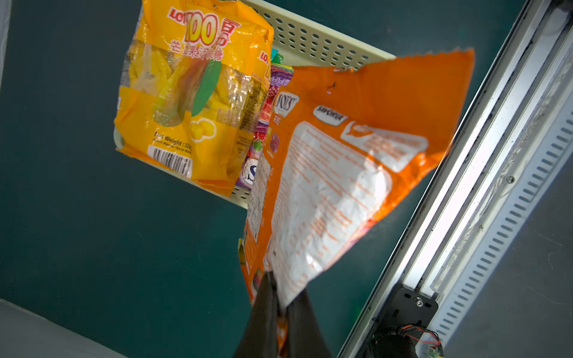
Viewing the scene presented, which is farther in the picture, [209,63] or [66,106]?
[66,106]

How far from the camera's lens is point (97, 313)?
1.276ft

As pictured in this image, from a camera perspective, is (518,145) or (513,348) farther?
(513,348)

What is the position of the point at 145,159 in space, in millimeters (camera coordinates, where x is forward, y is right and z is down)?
(212, -146, -14)

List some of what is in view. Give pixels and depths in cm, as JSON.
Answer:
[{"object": "orange candy bag", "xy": [341, 160], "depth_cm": 6.9}, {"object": "basket", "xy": [310, 40], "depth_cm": 23.2}, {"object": "yellow mango candy bag", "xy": [189, 102], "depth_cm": 19.5}]

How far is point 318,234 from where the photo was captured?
6.9 cm

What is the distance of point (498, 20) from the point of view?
264mm

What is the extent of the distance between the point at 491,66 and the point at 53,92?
66.7 centimetres

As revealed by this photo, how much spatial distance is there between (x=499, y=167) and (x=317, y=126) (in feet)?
1.187

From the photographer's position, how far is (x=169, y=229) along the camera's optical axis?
35.0cm

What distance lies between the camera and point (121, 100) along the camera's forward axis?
7.91 inches

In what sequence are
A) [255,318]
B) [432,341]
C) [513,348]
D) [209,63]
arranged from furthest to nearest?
[513,348] → [432,341] → [209,63] → [255,318]

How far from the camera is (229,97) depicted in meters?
0.188

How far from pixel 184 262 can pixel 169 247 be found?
36mm

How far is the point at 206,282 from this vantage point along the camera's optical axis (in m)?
0.359

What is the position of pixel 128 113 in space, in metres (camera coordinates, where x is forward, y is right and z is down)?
(0.201, -0.156, -0.057)

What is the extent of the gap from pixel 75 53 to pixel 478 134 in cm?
62.5

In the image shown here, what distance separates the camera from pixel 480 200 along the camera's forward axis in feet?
0.974
